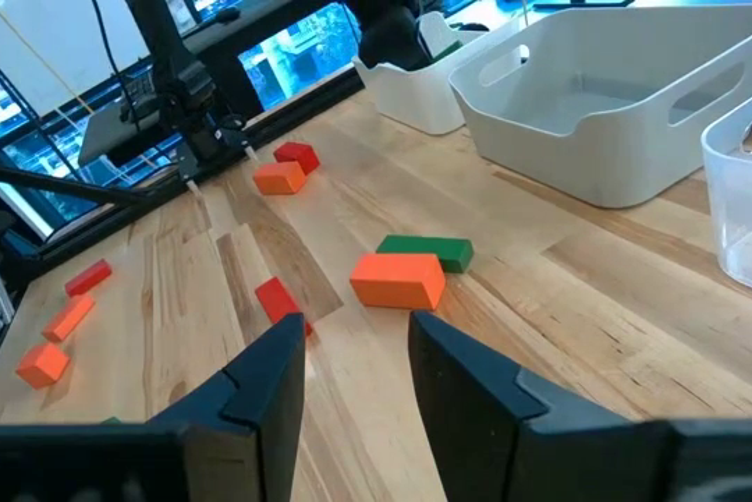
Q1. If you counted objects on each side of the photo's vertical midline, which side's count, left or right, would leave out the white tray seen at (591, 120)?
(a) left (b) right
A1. (a)

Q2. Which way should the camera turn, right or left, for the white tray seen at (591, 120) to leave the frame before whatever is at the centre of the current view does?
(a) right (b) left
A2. (b)

